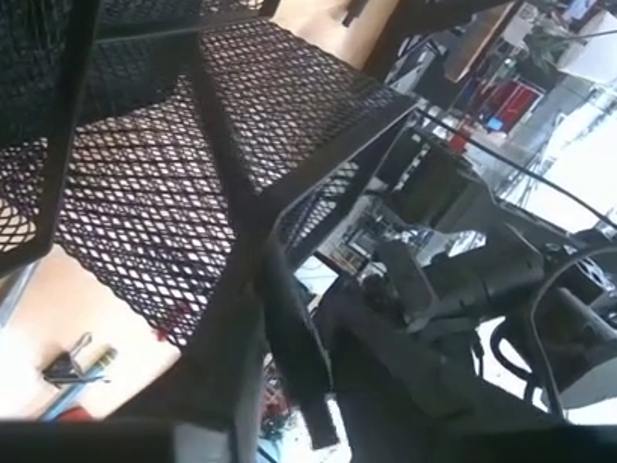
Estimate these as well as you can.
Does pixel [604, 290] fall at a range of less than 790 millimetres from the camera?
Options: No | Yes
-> Yes
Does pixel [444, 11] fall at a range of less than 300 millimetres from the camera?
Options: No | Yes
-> No
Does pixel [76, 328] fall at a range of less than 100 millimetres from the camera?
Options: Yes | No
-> No
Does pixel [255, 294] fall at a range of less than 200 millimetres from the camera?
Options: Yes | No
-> Yes
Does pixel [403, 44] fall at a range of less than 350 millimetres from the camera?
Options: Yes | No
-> No
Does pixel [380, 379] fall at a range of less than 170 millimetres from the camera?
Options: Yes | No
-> Yes
